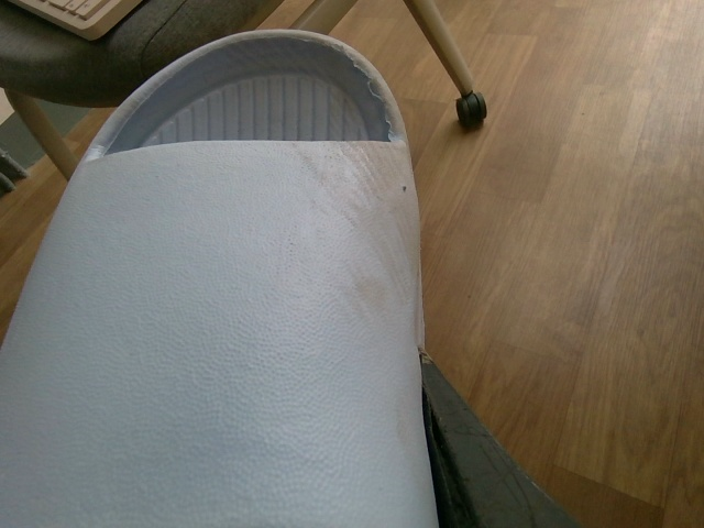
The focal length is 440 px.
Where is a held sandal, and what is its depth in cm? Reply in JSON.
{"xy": [231, 297], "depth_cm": 6.3}
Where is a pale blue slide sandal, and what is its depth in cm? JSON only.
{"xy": [220, 329], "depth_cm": 6.2}
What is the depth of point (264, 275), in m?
0.064
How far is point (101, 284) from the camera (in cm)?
6.6
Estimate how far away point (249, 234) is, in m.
0.067
